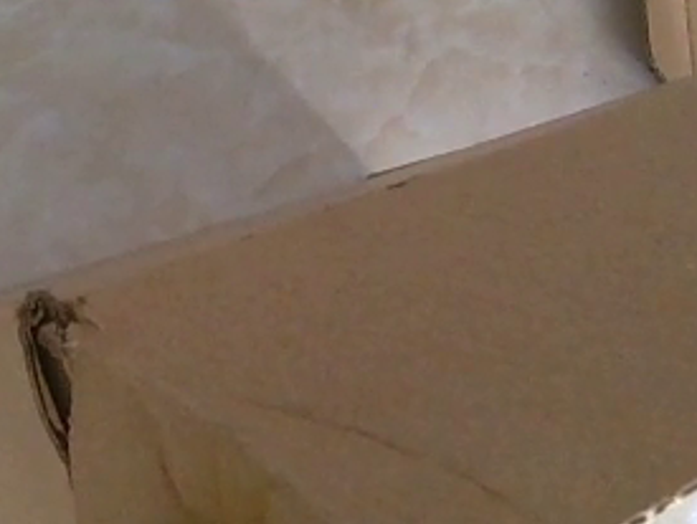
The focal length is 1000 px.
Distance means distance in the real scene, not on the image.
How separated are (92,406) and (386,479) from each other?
0.101 feet

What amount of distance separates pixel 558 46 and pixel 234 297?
0.903ft

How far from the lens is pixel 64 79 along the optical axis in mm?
254

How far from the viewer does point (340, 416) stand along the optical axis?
8.4 centimetres

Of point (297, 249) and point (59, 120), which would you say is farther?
point (59, 120)

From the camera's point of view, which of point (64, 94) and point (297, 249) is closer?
point (297, 249)

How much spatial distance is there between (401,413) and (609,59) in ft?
0.981

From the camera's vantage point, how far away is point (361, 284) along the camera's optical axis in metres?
0.100

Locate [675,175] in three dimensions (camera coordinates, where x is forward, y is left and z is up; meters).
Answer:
(0.125, -0.039, 0.010)

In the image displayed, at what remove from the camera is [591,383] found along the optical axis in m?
0.092

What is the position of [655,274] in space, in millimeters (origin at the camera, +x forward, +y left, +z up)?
(107, -31, -1)

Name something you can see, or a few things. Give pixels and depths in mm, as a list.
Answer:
- box [563,310]: 101 mm

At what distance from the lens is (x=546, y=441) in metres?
0.085

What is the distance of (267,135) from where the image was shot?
28.4 centimetres

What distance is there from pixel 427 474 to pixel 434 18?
259 mm

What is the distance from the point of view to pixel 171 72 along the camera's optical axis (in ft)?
0.885

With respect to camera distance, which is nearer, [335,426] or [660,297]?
[335,426]

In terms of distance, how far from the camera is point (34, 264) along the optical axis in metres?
0.246
